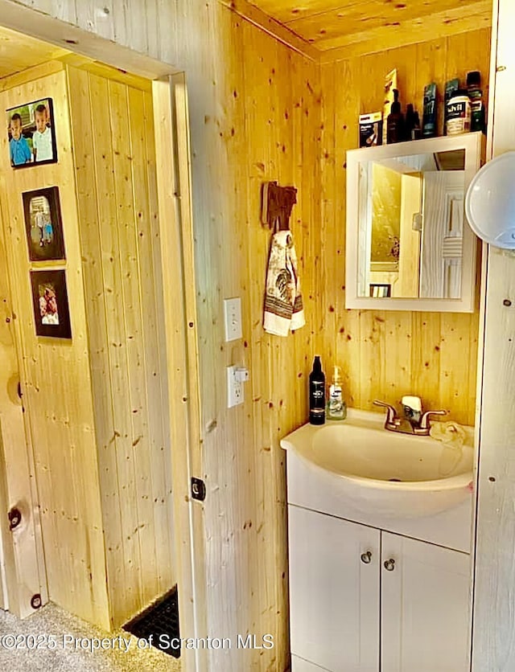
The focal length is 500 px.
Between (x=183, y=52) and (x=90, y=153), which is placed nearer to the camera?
(x=183, y=52)

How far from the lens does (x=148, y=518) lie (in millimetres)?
2289

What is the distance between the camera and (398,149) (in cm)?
170

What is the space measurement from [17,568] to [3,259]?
4.57ft

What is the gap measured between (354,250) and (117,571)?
1671 millimetres

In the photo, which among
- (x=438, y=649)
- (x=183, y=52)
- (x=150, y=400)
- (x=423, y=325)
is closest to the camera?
(x=183, y=52)

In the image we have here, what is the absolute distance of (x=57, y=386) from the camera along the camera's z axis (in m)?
2.11

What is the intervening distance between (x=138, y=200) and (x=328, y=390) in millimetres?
1138

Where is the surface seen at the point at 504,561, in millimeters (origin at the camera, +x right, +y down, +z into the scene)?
(493, 451, 998)

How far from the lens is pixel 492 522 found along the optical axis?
998mm

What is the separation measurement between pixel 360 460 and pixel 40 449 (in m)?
1.41

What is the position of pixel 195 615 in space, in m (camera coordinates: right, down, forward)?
(-0.18, 0.84, 1.50)

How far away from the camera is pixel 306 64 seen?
183 cm

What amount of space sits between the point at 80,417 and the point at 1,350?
20.8 inches

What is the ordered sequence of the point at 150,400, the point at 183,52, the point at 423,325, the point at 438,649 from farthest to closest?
the point at 150,400, the point at 423,325, the point at 438,649, the point at 183,52

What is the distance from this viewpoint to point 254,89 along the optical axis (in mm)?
1566

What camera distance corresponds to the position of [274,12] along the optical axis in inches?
61.0

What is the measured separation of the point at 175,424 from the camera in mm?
1458

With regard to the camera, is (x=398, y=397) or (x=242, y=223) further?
(x=398, y=397)

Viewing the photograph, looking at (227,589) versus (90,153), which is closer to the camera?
(227,589)

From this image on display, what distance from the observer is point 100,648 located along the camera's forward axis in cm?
206

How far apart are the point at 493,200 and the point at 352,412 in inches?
49.1

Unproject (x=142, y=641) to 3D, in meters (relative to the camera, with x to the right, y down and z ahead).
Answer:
(-0.48, 1.28, 2.10)
